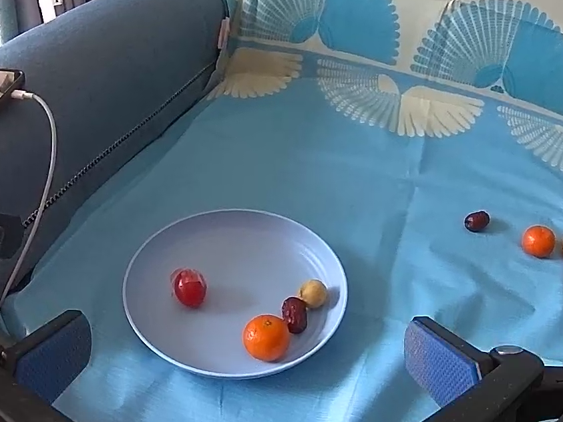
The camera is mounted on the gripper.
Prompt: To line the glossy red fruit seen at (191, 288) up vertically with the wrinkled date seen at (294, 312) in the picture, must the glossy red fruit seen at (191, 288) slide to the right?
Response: yes

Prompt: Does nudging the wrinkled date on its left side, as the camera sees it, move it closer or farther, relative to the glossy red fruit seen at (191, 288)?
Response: farther

